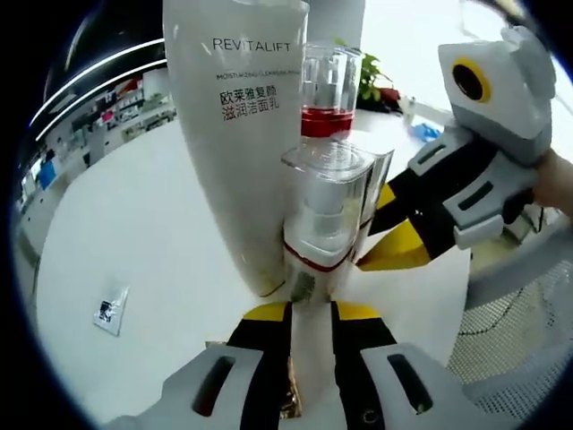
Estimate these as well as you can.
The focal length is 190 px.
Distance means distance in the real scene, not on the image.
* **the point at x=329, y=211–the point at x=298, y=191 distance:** 1.3 centimetres
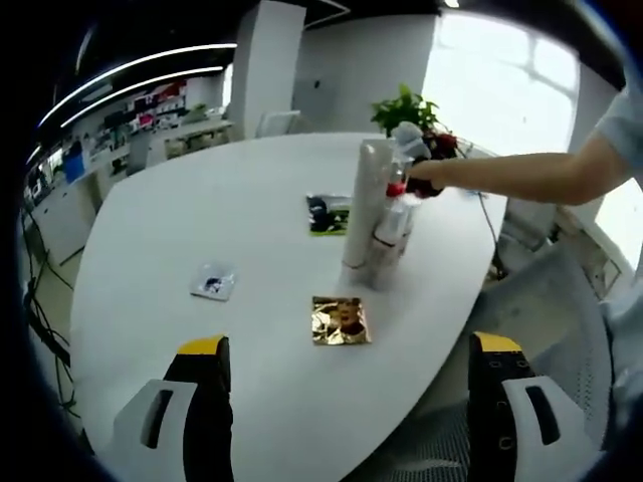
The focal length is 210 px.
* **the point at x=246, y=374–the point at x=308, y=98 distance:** 342.2 centimetres
